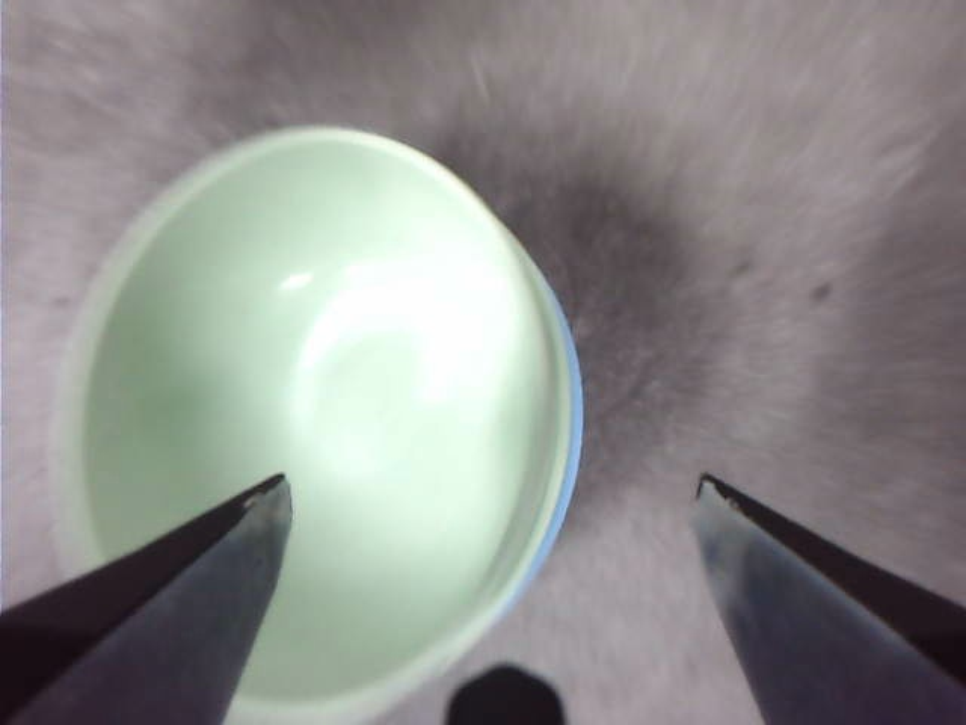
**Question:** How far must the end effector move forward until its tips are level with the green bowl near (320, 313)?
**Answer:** 11.0 centimeters

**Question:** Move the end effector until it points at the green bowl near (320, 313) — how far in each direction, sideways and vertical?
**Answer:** 6.0 centimeters left, 0.2 centimeters up

